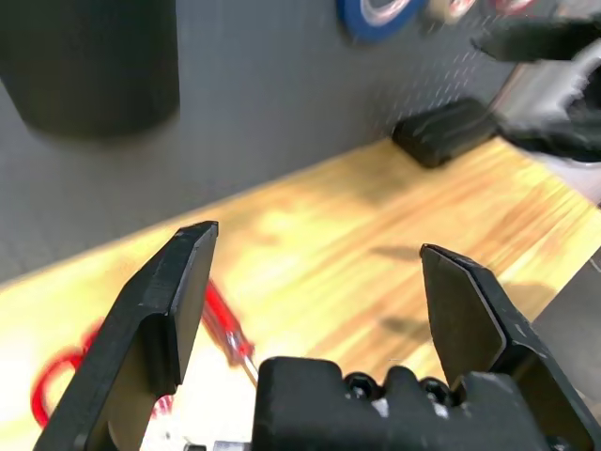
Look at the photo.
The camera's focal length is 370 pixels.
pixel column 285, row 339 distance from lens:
0.32m
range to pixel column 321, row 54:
0.32m
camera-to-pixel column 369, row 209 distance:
0.44m
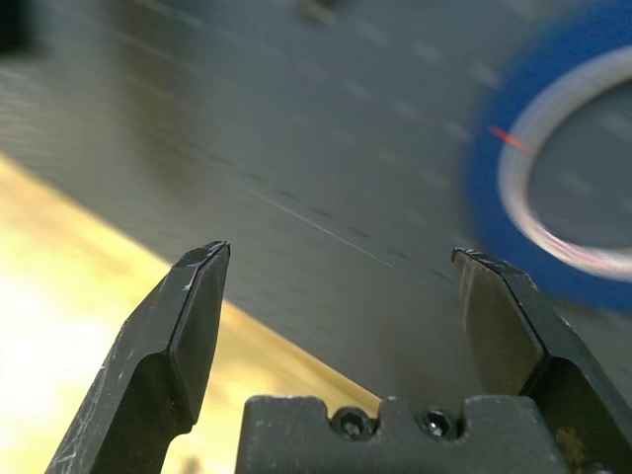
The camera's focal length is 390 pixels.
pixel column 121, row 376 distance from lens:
0.07m
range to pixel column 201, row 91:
0.22m
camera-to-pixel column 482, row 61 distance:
0.15m
